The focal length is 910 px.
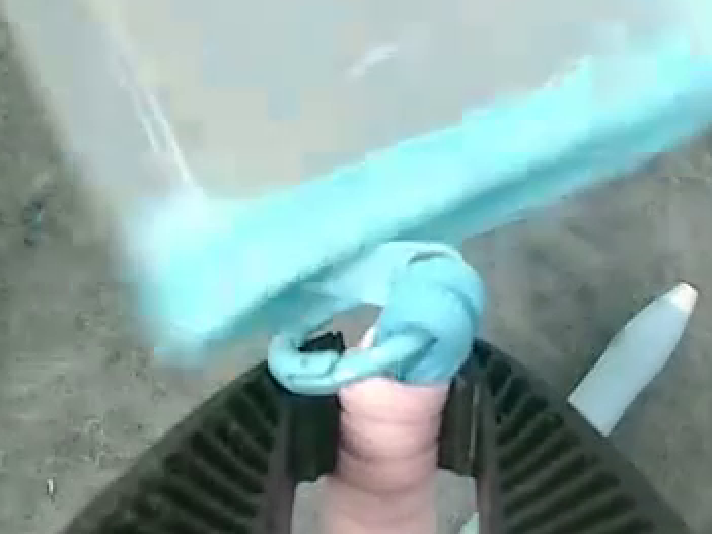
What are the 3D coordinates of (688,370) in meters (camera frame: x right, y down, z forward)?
(0.072, 0.023, 0.193)

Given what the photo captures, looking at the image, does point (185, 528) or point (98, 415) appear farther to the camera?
point (98, 415)

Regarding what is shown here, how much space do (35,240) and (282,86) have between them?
0.058 meters

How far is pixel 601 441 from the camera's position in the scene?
10.6cm

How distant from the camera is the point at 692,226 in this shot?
0.194 metres

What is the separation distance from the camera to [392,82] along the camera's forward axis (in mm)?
188

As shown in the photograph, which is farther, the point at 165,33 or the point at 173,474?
the point at 165,33

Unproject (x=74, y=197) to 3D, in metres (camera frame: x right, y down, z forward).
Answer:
(-0.056, -0.014, 0.190)

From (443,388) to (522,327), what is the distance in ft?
0.233

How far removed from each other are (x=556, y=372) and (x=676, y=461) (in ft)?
0.106

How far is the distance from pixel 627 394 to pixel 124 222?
10.8cm

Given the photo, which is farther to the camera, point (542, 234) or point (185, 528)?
point (542, 234)

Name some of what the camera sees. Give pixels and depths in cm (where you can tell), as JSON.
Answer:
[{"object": "knotted blue cord", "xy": [398, 317]}, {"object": "pale blue pen", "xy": [633, 356], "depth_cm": 18.5}]

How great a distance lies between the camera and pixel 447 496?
0.627ft

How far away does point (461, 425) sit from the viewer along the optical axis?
0.407 ft

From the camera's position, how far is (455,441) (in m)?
0.125

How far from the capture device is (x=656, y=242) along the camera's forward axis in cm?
19.4

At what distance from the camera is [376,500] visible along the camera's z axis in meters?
0.131
